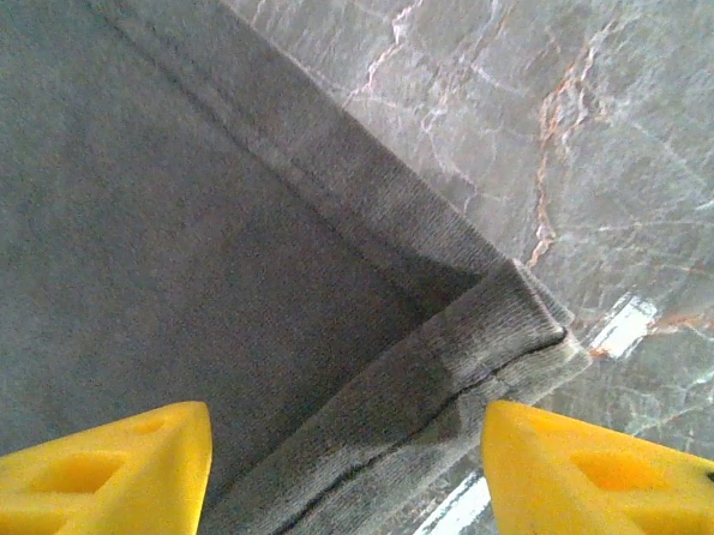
Is the gripper going to be short of the cloth at [184, 227] even after moving 4 inches in the direction it points? Answer in JSON.
=> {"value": false}
Align with the cloth at [184, 227]: left or right? Answer in JSON.
=> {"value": "left"}
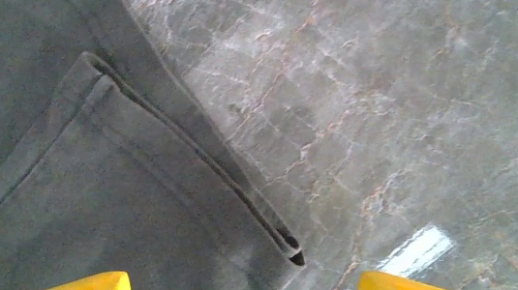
Is the gripper going to be short of the cloth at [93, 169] even after moving 7 inches in the direction it points? Answer in JSON.
=> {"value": false}
Align with the cloth: left or right? Answer in JSON.
=> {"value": "left"}
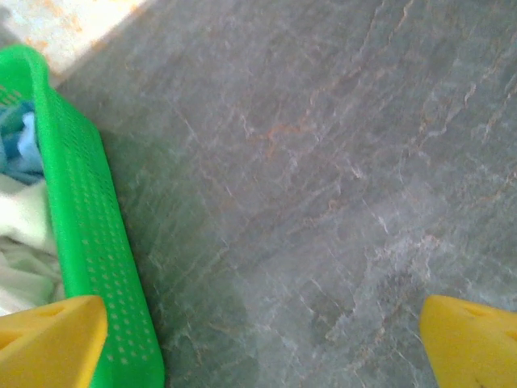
Is the gripper going to be short of the cloth at [20, 158] even after moving 9.7 inches in the direction it points? Answer in JSON.
=> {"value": false}
Align with the cloth at [20, 158]: left or right? Answer in JSON.
=> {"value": "left"}
